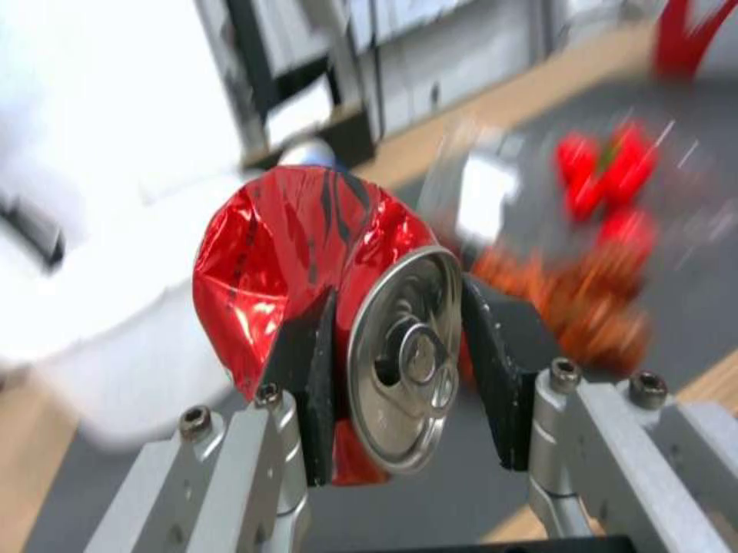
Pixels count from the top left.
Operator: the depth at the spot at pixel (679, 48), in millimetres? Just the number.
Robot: 502
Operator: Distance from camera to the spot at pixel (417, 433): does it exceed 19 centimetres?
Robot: No.
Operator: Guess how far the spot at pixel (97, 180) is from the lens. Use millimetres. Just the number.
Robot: 615
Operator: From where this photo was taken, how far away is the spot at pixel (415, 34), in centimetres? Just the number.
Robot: 261
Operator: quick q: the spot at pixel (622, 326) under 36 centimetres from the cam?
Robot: Yes.
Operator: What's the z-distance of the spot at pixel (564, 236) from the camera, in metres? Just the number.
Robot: 0.29
